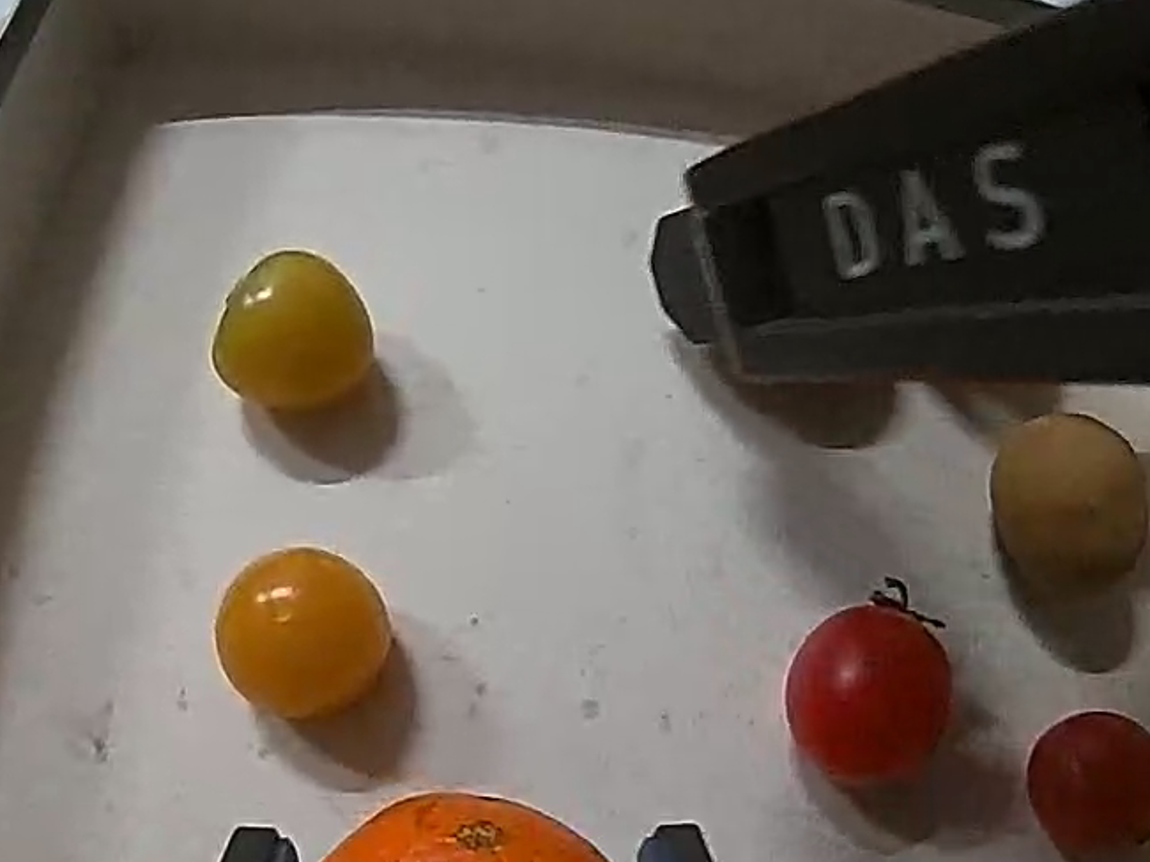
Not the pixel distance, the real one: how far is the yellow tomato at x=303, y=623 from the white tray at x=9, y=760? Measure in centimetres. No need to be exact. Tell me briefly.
About 5 centimetres, straight-line.
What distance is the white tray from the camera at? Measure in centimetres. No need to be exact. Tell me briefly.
Roughly 14 centimetres.
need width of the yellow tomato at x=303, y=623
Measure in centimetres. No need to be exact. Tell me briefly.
Roughly 2 centimetres.
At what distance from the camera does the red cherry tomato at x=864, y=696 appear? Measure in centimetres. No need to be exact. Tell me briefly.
About 12 centimetres from the camera.
